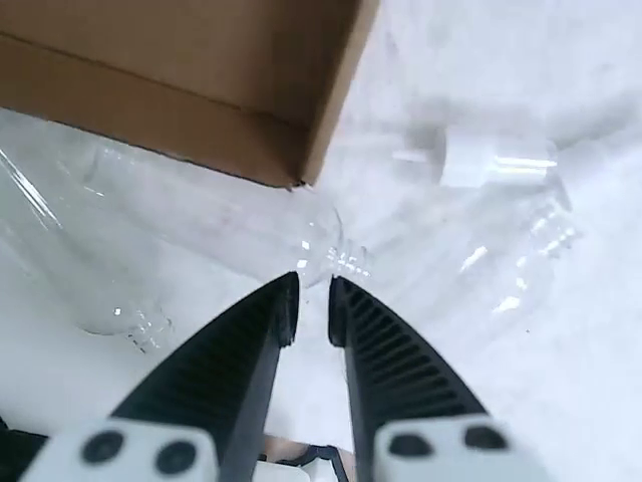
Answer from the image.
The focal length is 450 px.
How far back from the lens is the bare-necked bottle seen at (x=336, y=259)?
Answer:
about 21.1cm
Would you say the spot at (x=425, y=198) or the spot at (x=516, y=24) is farther from the camera?
Answer:
the spot at (x=425, y=198)
What distance is the spot at (x=359, y=141) from the camera at?
Answer:
about 18.3cm
Tell me the distance between the spot at (x=359, y=141) and the bare-necked bottle seen at (x=336, y=259).
Answer:
about 5.7cm
ok so the spot at (x=597, y=282) and the spot at (x=298, y=389), which one is further away from the camera in this shot
Answer:
the spot at (x=298, y=389)
The spot at (x=533, y=73) is how far from the camera?
Answer:
about 16.8cm
is the camera less than 50cm away from the spot at (x=426, y=241)
(Y/N)
Answer:
Y
The spot at (x=597, y=282) to the spot at (x=298, y=389), how far?
Answer:
about 15.9cm
